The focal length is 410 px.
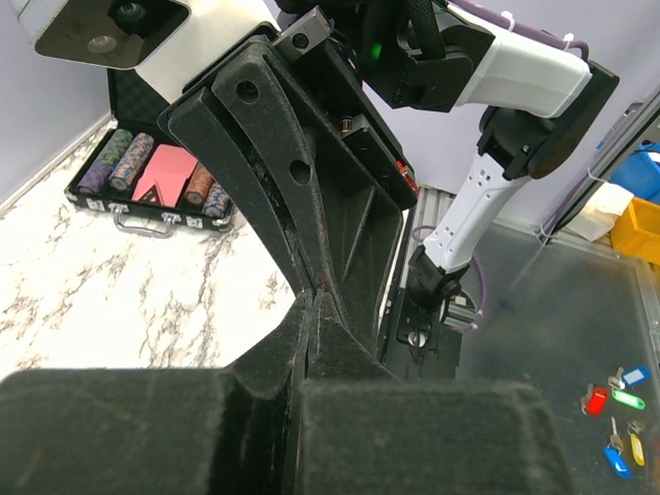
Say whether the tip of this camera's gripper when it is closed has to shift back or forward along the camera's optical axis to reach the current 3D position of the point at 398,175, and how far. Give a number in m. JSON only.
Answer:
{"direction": "forward", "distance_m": 0.034}

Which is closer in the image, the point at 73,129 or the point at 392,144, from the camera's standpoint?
the point at 392,144

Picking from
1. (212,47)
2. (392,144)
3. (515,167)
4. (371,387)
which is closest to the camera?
(371,387)

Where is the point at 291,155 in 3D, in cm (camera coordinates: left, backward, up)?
(1.5, -14.7, 3.5)

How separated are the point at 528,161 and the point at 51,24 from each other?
437 mm

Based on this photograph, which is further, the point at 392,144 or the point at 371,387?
the point at 392,144

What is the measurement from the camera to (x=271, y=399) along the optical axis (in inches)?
1.89

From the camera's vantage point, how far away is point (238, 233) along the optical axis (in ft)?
2.555

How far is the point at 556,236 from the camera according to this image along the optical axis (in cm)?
91.2

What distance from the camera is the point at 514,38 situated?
11.68 inches

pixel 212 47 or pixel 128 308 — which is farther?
pixel 128 308

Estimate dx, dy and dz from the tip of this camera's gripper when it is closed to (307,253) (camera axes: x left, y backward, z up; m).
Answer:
(0.003, -0.005, 0.018)

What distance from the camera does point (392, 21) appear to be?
0.226 meters

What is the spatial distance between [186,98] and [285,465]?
143mm

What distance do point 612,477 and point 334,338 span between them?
744mm

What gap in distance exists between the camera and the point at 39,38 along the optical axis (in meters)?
0.128

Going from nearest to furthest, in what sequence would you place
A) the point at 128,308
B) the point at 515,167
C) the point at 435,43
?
the point at 435,43, the point at 515,167, the point at 128,308

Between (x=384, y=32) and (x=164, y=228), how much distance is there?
62.8 centimetres

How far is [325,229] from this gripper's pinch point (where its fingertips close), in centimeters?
2.8

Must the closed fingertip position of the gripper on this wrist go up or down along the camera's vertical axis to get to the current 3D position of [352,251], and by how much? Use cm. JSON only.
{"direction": "up", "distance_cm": 1.9}

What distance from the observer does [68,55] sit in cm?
14.0

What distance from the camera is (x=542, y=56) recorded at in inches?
12.61

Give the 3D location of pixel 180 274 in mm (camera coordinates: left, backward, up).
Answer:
(266, -705, -39)

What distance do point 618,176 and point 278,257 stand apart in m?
1.101

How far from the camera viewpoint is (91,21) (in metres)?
0.132

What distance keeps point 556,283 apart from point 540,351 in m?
0.178

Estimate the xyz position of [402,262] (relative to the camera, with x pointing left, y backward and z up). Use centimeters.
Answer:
(-13.8, -80.0, -2.0)
